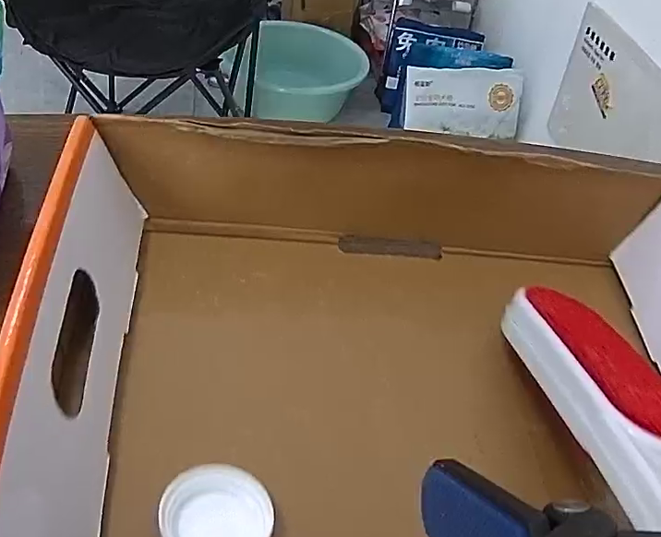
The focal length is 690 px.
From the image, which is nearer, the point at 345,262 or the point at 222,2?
the point at 345,262

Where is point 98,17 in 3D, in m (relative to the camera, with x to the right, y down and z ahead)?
(-0.466, -0.532, 1.316)

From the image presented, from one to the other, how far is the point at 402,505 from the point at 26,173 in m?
0.279

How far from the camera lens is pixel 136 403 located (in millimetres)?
276

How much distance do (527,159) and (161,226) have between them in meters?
0.194

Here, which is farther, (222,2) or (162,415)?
(222,2)

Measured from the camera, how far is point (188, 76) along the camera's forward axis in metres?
1.226

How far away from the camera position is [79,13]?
1.302 metres

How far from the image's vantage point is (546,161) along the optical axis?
1.141 feet

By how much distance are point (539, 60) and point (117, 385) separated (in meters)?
1.491

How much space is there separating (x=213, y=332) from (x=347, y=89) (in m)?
1.474

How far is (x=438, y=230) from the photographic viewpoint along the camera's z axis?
0.373m

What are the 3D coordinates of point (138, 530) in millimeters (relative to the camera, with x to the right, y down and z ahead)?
(-69, 98, 236)

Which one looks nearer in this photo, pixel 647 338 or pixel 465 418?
pixel 465 418

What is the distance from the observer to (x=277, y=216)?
0.358 metres

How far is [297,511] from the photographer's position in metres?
0.257

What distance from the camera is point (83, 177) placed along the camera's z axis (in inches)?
11.09

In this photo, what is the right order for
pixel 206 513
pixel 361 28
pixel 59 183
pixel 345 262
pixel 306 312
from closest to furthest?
pixel 206 513
pixel 59 183
pixel 306 312
pixel 345 262
pixel 361 28

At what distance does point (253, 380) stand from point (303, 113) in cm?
148.7

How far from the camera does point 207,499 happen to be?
0.788 ft

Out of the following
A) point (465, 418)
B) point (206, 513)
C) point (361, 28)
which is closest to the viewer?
point (206, 513)

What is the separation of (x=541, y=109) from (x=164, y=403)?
144.5cm

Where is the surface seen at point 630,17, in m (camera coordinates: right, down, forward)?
(0.595, -0.478, 1.186)
